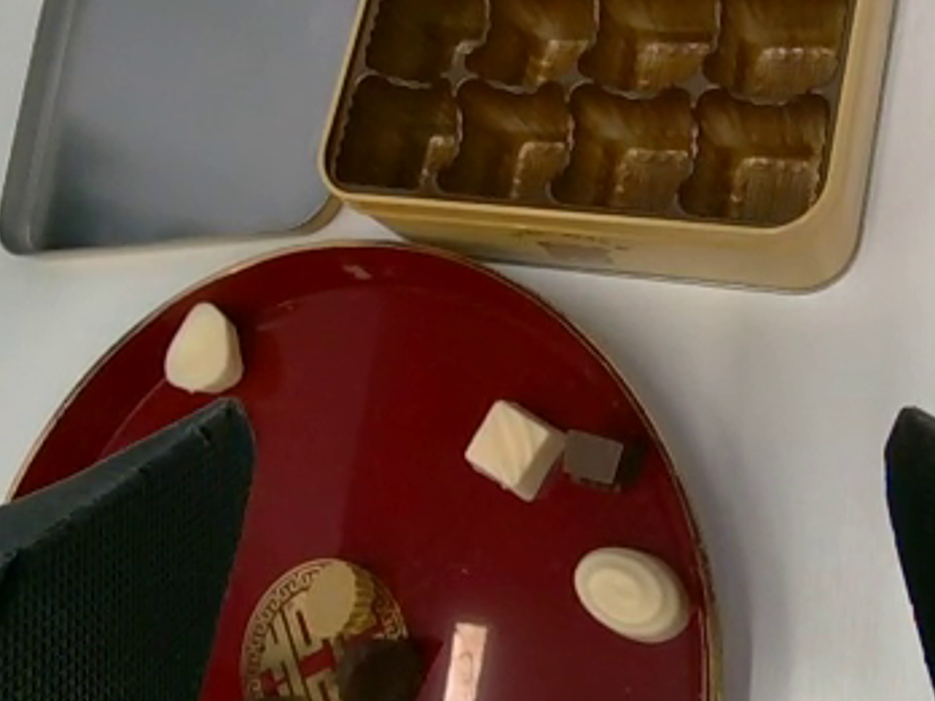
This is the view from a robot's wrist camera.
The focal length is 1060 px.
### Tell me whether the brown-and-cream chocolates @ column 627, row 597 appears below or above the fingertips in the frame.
Below.

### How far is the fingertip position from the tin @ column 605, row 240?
195 mm.

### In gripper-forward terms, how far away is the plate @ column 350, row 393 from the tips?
151 mm.

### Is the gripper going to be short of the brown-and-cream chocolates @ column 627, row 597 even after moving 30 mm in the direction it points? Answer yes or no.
Yes.

